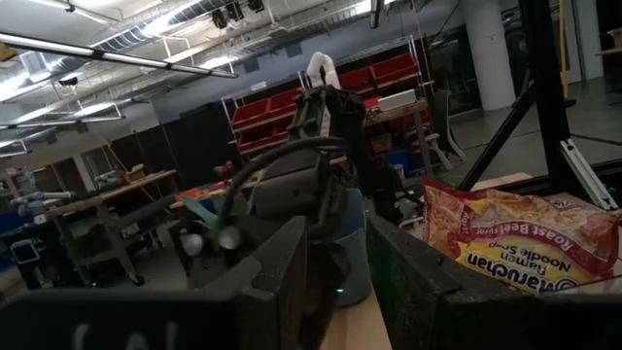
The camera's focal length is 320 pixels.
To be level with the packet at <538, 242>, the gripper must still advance 16.1 centimeters.
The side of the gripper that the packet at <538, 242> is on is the right.
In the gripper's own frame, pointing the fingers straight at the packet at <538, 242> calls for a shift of 20.3 centimeters to the right and 10.3 centimeters down.
